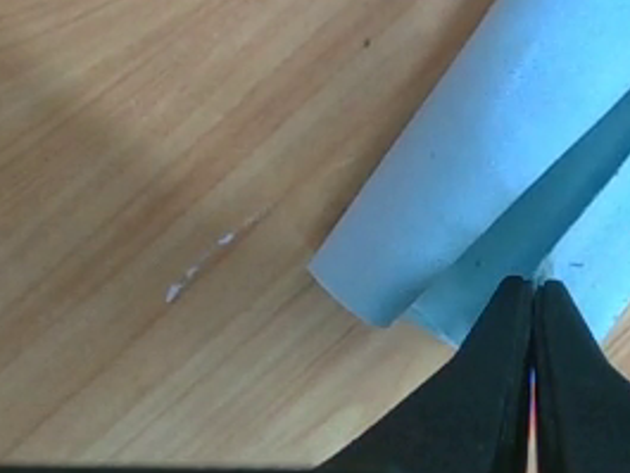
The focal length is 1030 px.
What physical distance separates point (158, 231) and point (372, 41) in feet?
0.12

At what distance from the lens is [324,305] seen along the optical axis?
15.4 centimetres

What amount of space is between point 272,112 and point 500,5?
1.37 inches

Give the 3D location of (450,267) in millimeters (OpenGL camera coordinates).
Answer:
(21, -5, -155)

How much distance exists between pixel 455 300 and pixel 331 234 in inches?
0.92

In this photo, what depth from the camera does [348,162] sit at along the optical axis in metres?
0.14

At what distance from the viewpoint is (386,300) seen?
6.05 inches

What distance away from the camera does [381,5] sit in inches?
5.39

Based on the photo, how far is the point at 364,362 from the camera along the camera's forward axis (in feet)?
0.53

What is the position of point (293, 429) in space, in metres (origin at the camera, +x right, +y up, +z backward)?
(-0.002, -0.029, -0.161)

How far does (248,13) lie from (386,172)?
30mm

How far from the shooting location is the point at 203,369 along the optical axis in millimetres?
153

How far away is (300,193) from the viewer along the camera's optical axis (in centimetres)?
14.5

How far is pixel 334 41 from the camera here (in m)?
0.14

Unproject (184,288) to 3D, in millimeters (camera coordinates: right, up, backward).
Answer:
(-17, -7, -147)

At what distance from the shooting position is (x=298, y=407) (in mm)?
160

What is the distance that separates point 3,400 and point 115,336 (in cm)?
1.6

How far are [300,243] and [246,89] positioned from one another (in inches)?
0.96
